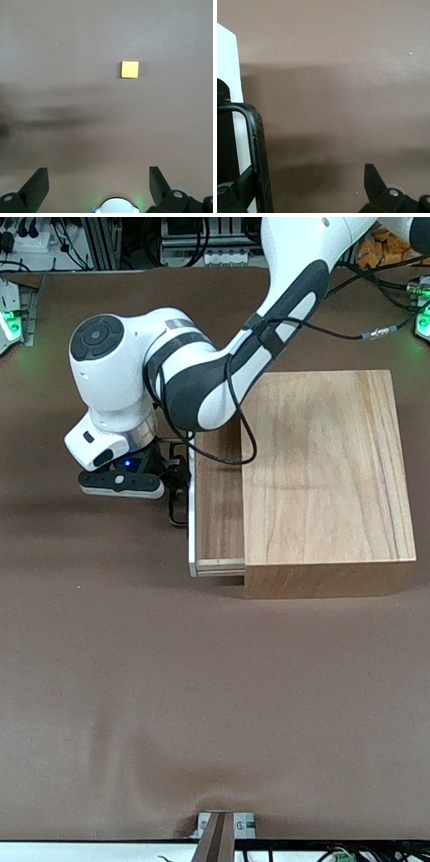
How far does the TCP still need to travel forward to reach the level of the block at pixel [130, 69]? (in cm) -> About 39.4 centimeters
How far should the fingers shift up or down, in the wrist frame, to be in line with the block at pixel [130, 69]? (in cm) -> Up 13.4 centimeters
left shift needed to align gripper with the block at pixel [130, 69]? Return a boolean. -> False
